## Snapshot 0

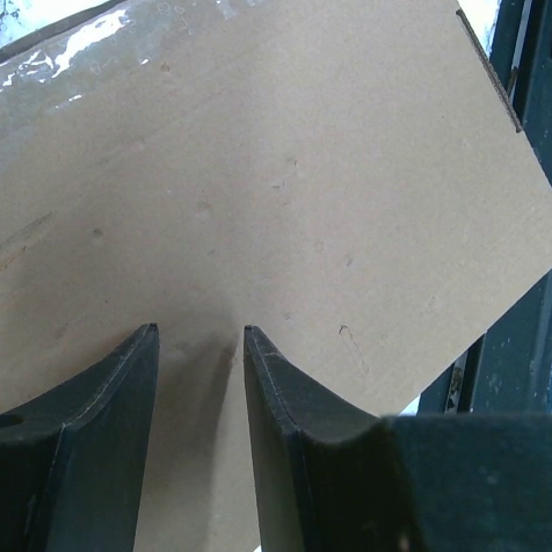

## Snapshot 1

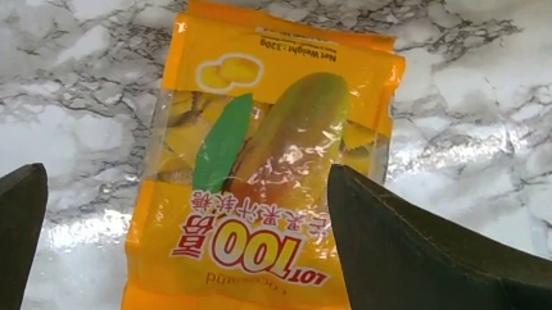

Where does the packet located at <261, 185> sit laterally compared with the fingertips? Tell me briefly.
Probably 3.4 centimeters to the right.

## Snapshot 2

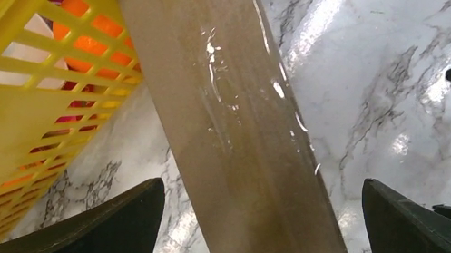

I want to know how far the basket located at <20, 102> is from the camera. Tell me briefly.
Looks like 18.5 centimeters.

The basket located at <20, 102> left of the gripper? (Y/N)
Y

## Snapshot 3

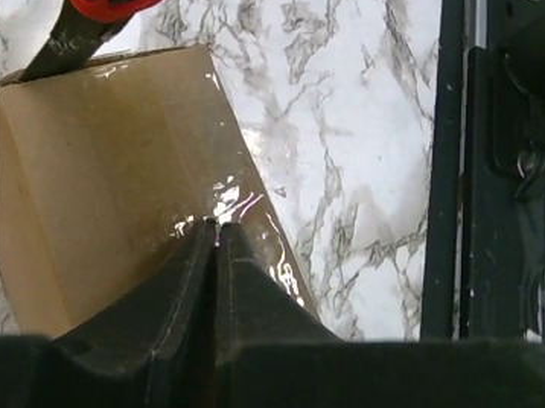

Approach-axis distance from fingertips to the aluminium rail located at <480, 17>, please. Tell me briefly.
Estimated 33.6 centimeters.

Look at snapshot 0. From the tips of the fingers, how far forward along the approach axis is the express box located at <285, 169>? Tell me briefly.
Looks like 5.6 centimeters.

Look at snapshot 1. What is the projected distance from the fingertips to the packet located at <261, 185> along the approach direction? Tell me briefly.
5.2 centimeters in the pointing direction.

